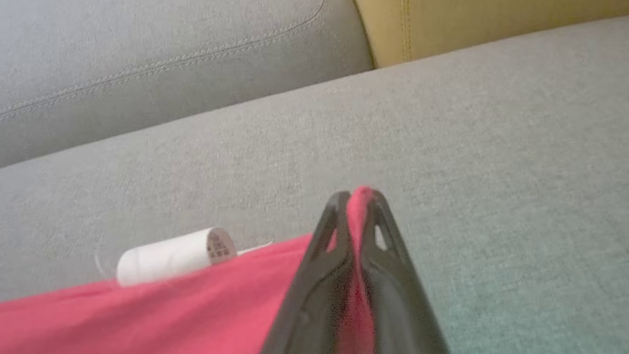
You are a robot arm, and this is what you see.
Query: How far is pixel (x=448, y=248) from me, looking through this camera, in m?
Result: Somewhere near 0.165m.
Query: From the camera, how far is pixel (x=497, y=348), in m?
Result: It's 0.137m away.
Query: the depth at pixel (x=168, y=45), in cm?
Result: I'd estimate 40.7cm.
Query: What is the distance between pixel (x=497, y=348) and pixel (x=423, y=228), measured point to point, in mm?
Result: Estimated: 58mm.
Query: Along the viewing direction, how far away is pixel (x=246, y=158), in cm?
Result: Roughly 23.7cm from the viewpoint.
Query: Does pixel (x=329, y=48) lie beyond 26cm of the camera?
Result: Yes
